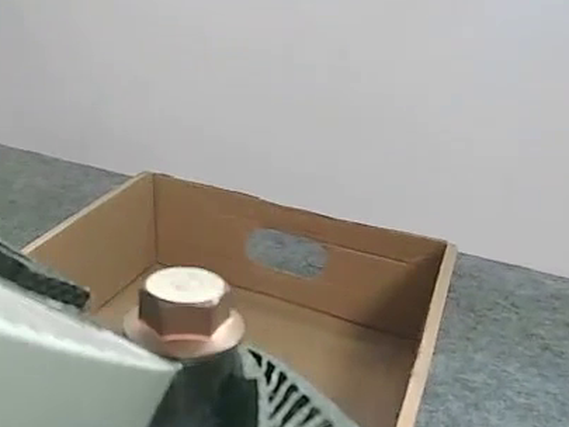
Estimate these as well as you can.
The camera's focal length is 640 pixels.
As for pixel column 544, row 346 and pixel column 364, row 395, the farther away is pixel column 544, row 346.
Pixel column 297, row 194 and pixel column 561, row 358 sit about 200 millimetres from each other.
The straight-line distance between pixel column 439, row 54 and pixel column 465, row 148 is 63 millimetres.
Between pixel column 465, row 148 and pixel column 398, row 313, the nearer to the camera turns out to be pixel column 398, row 313.
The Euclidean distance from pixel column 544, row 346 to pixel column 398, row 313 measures 96 millimetres.
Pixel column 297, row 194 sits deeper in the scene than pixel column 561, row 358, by 90 millimetres.
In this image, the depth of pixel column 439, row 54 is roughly 397 millimetres.
